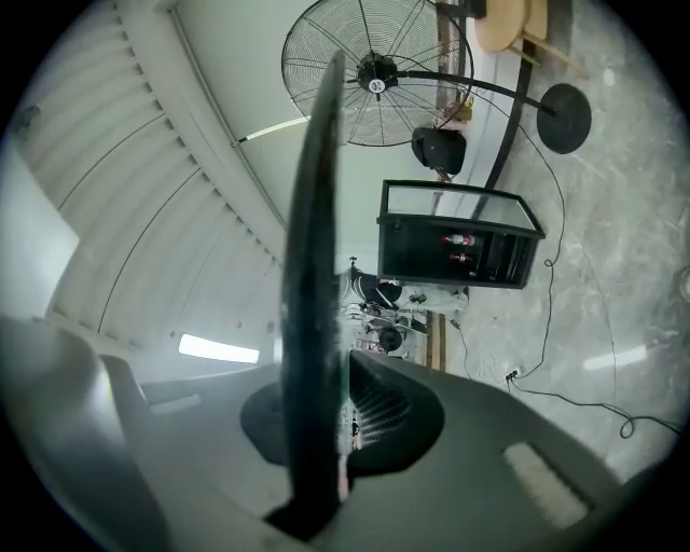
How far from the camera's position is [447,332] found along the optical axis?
2060mm

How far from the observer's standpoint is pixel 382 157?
4.581ft

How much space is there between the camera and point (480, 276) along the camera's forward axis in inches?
37.03

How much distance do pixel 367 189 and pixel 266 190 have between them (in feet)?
4.250

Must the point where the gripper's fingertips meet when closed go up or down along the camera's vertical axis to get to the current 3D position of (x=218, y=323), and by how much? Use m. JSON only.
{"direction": "down", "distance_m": 0.600}

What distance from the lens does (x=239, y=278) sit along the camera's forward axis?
204.0 cm

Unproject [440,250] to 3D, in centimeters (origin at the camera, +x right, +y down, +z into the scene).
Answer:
(65.9, -14.8, 105.4)

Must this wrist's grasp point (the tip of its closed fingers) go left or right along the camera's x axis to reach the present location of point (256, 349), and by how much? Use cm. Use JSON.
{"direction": "left", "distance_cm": 121.6}

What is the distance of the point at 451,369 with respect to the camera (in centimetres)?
174.8

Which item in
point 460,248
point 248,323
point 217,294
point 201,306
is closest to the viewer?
point 460,248

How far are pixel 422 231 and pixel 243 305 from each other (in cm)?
239.7

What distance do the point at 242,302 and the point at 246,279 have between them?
0.333m

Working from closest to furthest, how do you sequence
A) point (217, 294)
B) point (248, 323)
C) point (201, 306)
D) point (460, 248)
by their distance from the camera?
point (460, 248), point (201, 306), point (217, 294), point (248, 323)

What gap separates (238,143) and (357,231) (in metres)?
1.868

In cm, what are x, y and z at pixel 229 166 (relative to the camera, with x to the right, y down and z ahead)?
(-130.0, -116.0, 137.7)

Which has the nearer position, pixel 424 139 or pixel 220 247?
pixel 424 139

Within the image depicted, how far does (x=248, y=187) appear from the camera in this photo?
169.7cm

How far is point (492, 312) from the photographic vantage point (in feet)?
3.901

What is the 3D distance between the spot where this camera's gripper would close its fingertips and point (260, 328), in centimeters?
289.4

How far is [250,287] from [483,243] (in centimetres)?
276.8

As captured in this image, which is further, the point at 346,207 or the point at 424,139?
the point at 346,207

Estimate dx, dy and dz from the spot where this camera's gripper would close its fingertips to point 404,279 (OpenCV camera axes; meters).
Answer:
(0.368, -0.002, 0.880)

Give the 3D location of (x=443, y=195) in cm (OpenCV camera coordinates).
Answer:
(109.7, -86.4, 159.7)

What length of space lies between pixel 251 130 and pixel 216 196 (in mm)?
873

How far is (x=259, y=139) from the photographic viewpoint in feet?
4.259

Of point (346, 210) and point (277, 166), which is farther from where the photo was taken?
point (346, 210)

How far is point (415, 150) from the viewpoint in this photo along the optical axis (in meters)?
1.212
